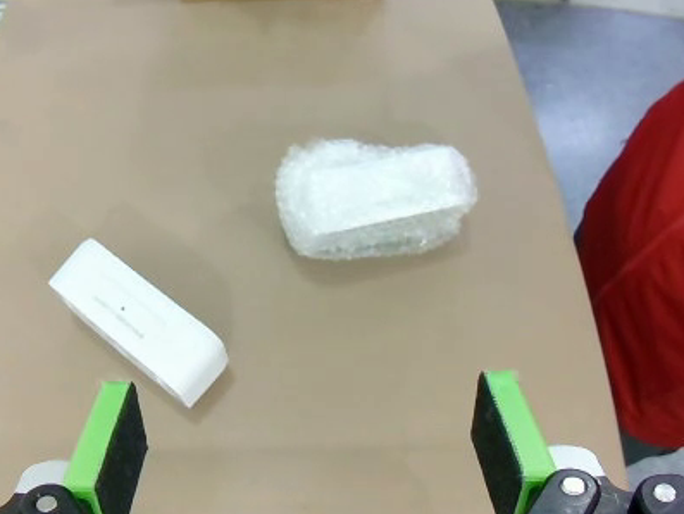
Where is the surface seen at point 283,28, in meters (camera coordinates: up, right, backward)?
(0.250, -0.063, -0.655)

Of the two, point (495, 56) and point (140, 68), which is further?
point (495, 56)

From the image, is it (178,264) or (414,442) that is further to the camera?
(178,264)

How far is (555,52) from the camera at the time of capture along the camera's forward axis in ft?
6.46

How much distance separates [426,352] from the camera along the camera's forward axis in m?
0.50

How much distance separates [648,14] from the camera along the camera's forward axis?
2.15 metres

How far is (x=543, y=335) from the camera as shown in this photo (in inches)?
20.16

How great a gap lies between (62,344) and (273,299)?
177 mm

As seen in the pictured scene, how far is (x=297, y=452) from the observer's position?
45.1 cm

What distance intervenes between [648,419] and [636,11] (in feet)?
6.74

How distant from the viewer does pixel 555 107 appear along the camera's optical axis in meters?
1.85

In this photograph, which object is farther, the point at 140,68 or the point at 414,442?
the point at 140,68

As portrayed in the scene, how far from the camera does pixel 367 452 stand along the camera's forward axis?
0.46m

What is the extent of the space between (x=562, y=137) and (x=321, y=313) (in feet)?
5.00

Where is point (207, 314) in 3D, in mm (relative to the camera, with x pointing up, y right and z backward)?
(-47, -108, -496)

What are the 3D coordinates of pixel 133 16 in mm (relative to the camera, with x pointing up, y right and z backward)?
(272, -235, -649)

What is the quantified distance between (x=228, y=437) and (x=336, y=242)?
6.63 inches

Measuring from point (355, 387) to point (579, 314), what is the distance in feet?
0.68

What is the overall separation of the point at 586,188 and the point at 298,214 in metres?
1.48

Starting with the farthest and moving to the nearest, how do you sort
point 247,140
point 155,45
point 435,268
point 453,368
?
point 155,45, point 247,140, point 435,268, point 453,368

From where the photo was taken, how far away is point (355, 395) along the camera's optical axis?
476mm

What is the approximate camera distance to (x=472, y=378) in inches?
19.31

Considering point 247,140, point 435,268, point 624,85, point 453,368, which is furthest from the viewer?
point 624,85
